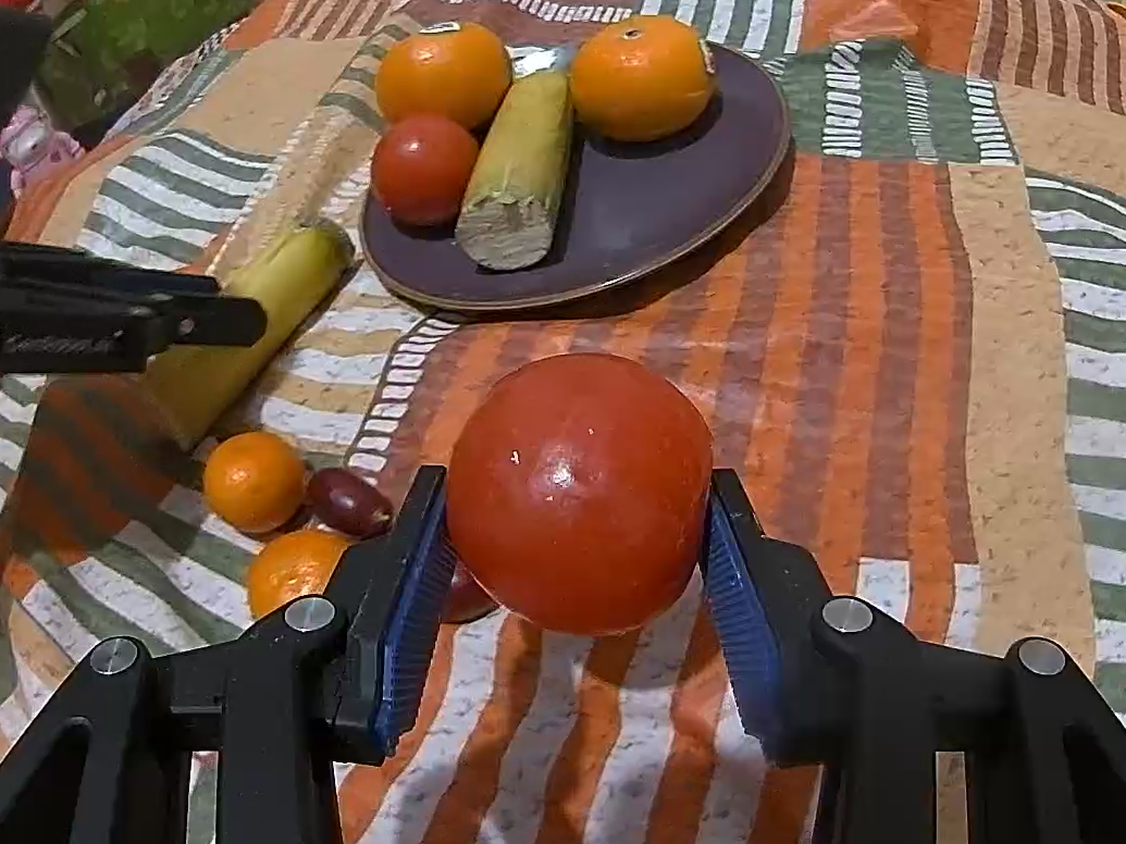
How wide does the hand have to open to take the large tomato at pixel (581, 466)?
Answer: The physical width of the large tomato at pixel (581, 466) comes out to 4.1 cm.
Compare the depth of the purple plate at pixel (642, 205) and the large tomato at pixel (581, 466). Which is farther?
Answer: Of the purple plate at pixel (642, 205) and the large tomato at pixel (581, 466), the more remote from the camera is the purple plate.
